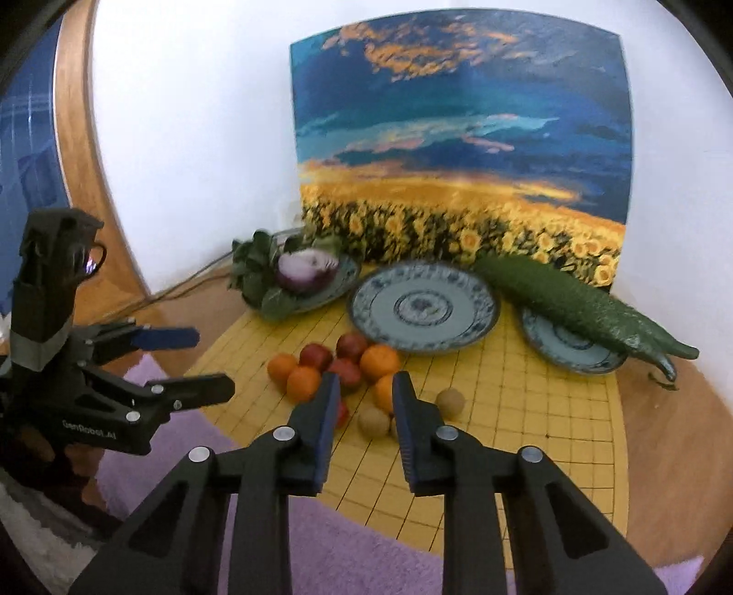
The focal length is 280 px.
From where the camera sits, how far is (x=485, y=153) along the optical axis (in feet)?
0.94

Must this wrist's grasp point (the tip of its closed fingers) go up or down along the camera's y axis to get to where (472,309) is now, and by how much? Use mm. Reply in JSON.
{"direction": "up", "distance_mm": 34}

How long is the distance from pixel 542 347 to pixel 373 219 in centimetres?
28.9

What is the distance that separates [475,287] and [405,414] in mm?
282

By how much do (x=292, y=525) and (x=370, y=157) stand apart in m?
0.42

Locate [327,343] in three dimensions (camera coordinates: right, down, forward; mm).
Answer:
(-43, 40, 304)

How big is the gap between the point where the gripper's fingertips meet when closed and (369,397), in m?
0.12

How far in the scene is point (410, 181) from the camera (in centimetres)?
35.1

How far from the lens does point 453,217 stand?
35.0 cm

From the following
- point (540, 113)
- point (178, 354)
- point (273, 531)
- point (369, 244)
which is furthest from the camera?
point (369, 244)

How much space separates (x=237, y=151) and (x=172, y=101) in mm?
175

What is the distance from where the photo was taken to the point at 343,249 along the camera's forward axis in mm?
454

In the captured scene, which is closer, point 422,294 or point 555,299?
point 555,299

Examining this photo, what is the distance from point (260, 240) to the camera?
35.9 cm

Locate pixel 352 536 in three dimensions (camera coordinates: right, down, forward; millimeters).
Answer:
(-10, 150, 138)

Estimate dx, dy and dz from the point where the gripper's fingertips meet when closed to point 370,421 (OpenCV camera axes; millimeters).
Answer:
(1, 50, 70)

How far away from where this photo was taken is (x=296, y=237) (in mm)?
383

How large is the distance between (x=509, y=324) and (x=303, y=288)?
0.25m

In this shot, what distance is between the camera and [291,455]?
0.07m

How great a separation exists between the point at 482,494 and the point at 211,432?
0.791 ft

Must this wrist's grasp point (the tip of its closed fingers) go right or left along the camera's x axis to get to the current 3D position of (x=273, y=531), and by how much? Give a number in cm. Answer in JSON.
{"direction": "left", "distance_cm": 2.2}

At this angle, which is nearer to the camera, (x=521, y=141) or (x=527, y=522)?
(x=527, y=522)

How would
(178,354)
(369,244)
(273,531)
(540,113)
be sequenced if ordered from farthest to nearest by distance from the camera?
(369,244)
(178,354)
(540,113)
(273,531)

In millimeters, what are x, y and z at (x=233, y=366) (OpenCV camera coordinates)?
(-150, 68, 286)

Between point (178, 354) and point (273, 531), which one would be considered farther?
point (178, 354)

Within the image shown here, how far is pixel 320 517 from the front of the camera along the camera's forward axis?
15.1cm

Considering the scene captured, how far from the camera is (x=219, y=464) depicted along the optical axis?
0.213 ft
